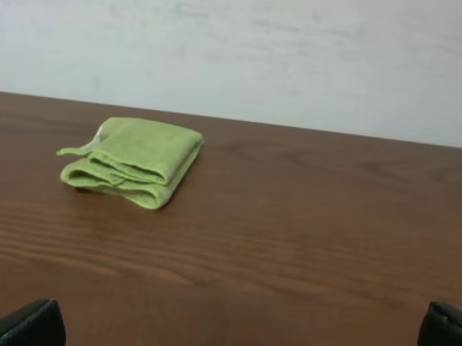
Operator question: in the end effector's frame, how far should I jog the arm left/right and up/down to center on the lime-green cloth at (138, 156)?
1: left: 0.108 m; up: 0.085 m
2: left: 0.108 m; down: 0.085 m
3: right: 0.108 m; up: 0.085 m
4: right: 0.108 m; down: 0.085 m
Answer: 2
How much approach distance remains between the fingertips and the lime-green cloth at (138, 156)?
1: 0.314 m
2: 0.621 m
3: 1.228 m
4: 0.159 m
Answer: 1
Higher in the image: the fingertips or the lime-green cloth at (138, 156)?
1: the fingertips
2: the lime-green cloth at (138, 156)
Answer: 2
